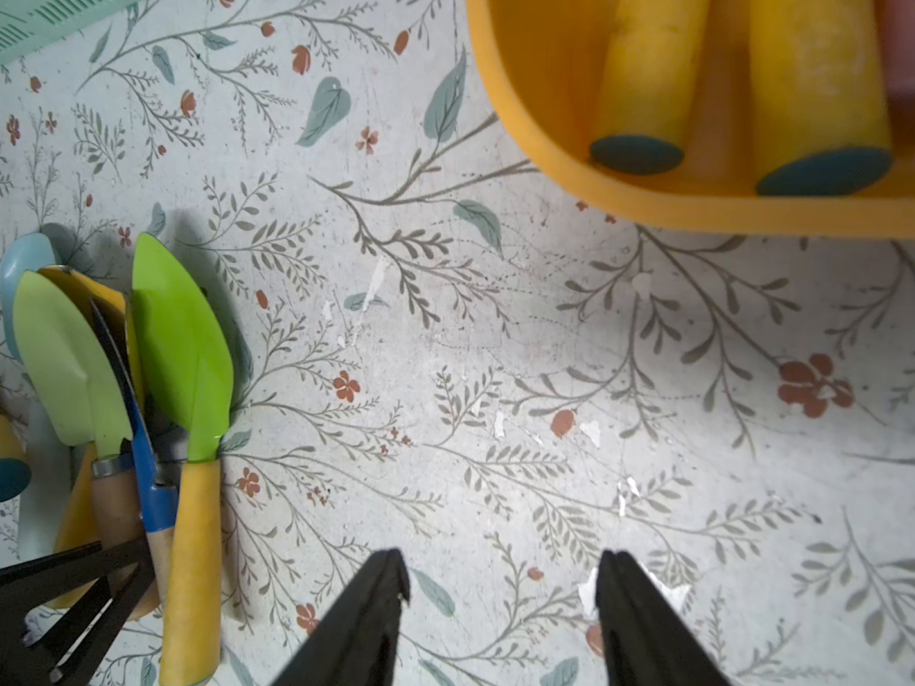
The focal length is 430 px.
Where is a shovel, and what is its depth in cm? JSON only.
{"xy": [186, 358], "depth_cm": 22.5}
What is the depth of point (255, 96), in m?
0.205
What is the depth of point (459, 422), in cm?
18.1
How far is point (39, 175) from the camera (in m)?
0.280
